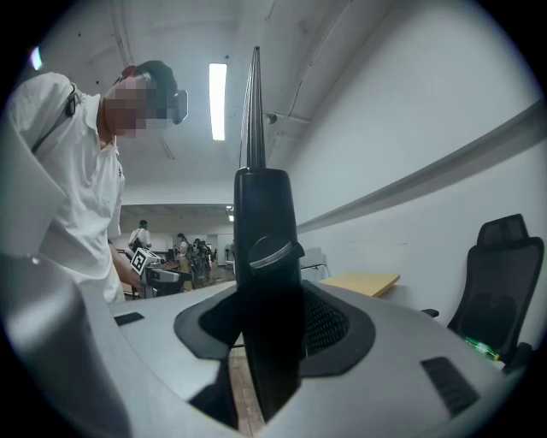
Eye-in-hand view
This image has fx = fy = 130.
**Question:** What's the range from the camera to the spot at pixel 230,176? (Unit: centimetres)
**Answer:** 326.1 centimetres

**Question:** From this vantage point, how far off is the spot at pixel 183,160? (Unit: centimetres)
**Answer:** 270.7 centimetres

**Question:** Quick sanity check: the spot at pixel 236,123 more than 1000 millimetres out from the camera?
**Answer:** Yes

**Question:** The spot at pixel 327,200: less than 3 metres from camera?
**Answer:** Yes

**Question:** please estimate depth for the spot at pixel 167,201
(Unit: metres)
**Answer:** 2.709 metres

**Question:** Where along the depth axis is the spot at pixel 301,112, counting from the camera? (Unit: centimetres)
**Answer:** 172.7 centimetres

